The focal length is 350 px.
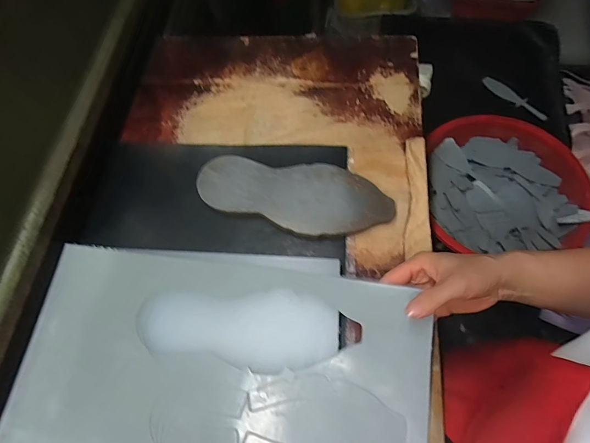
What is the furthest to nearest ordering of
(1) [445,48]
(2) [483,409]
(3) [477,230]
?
(1) [445,48]
(3) [477,230]
(2) [483,409]

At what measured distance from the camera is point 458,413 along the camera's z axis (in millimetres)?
397

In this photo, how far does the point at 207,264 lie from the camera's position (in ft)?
1.487

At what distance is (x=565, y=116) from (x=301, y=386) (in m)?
1.221

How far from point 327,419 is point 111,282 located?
31.1 cm

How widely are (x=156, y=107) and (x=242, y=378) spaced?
18.17 inches

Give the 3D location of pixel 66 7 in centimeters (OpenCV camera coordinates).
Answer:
(-31.0, -29.0, 47.5)

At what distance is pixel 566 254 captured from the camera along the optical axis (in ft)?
1.108

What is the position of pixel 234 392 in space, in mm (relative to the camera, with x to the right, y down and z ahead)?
(-68, 192, 394)

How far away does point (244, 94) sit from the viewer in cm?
59.6

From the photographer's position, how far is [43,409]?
39.7 cm

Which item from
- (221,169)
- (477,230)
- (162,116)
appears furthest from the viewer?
(477,230)

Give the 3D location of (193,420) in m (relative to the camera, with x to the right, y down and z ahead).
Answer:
(-0.111, 0.219, 0.384)

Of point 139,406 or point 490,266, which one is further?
point 139,406

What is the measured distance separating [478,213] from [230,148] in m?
0.584

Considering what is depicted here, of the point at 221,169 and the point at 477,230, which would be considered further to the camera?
the point at 477,230

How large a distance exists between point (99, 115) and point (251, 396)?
44.0 cm

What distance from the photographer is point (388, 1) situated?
1.419m

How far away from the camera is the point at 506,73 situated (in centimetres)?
125.0

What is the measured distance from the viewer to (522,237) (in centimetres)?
79.0

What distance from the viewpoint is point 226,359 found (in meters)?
0.410

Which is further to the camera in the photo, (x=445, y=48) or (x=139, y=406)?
(x=445, y=48)

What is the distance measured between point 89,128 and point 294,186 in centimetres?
29.7
